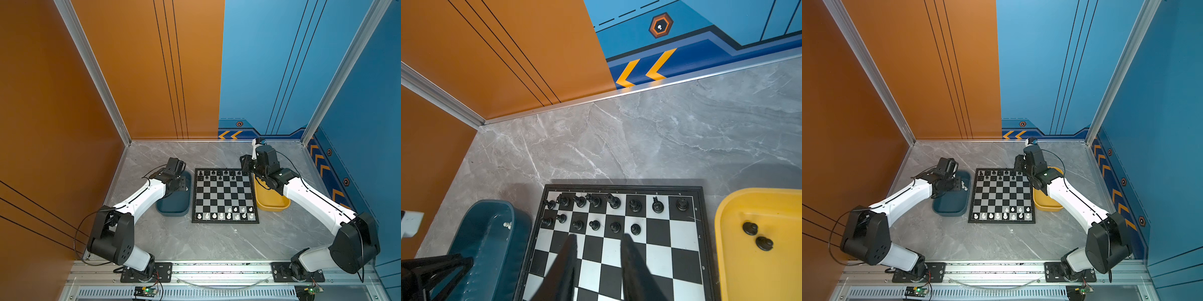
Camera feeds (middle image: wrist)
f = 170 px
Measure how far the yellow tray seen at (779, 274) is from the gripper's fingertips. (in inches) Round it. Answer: 10
